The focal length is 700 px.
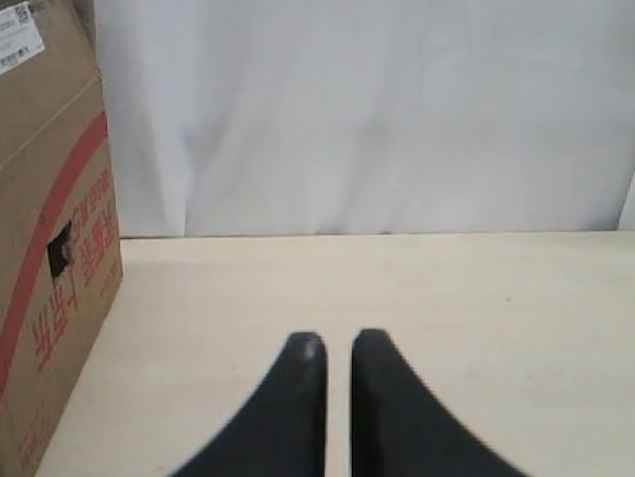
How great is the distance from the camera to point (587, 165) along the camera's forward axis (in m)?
0.684

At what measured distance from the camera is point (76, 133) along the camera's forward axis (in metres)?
0.480

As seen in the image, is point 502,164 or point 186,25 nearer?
point 186,25

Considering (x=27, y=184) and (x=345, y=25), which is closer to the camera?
(x=27, y=184)

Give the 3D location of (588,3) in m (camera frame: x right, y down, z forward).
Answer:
(0.237, -0.205, 0.618)

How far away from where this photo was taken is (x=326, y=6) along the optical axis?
60.7cm

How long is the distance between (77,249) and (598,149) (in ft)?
1.584

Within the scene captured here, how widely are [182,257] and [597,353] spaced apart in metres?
0.365

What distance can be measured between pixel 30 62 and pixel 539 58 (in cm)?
43.3

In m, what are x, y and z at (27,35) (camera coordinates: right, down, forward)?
(-0.176, -0.123, 0.428)

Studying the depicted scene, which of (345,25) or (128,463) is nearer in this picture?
(128,463)

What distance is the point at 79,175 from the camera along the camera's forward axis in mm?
487

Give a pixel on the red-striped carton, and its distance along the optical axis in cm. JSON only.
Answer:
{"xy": [17, 294], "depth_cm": 38.1}

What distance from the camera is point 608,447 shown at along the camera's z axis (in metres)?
0.442

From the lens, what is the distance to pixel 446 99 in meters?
0.647

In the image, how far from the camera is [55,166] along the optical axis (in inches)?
17.20

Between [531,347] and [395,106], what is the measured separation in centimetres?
24.9

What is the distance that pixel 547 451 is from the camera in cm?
43.7
